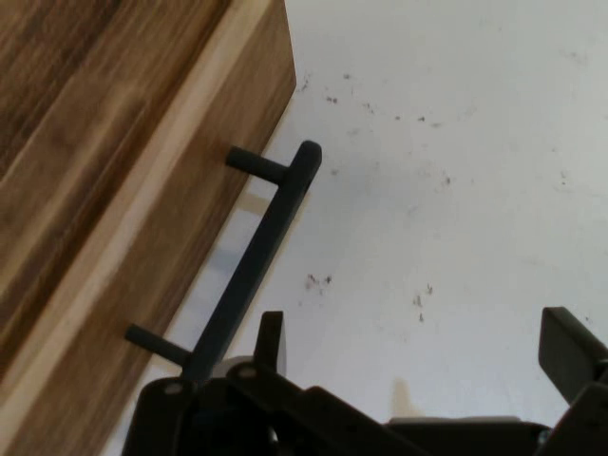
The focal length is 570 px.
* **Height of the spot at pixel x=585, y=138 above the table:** 0.000 meters.
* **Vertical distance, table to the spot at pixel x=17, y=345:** 0.125 meters.
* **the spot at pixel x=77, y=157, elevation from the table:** 0.139 meters.
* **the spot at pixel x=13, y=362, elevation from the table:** 0.124 meters.
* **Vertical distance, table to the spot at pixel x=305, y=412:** 0.276 meters.
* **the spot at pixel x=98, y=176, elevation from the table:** 0.138 meters.
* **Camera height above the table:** 0.386 meters.
